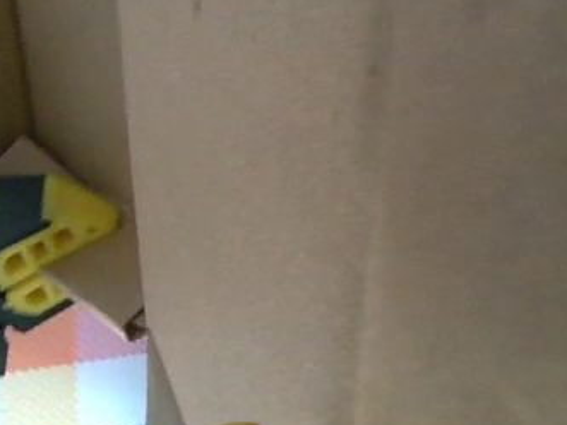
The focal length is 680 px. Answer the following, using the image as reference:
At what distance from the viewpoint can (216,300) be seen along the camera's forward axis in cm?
19.2

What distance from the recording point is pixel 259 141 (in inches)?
5.80

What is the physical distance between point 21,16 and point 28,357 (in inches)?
21.21

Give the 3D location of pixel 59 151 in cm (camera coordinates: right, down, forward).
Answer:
(-11.7, -3.2, 35.7)

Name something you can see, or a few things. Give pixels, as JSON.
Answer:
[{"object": "broad flat panel", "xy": [499, 220]}]

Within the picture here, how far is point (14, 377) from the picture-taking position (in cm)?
77.1

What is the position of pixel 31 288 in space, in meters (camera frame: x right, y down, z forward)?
(-0.115, 0.035, 0.316)

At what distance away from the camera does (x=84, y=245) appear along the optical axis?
31.5 cm

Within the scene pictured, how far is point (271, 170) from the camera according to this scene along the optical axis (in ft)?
0.476

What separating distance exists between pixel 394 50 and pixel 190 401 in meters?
0.164

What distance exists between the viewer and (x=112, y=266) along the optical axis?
0.987 ft

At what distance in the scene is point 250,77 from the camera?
5.72 inches

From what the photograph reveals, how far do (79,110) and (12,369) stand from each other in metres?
0.550

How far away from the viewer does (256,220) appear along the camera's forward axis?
0.157m
